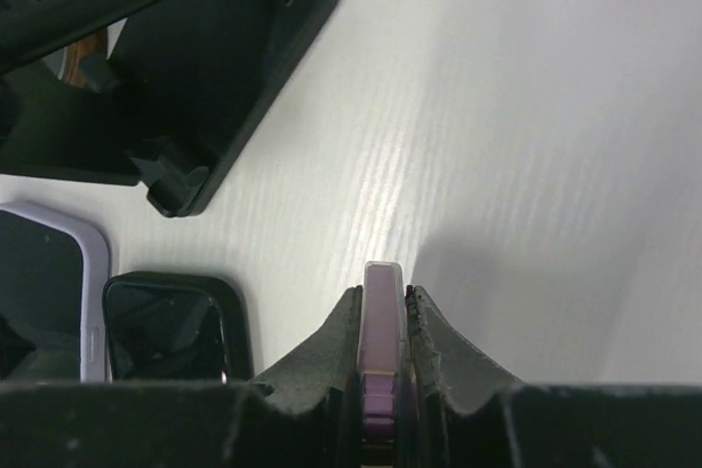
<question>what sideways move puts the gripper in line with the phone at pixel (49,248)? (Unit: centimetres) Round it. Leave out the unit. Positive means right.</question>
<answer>-16</answer>
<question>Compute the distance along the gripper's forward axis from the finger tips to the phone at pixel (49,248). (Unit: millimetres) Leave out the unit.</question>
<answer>63</answer>
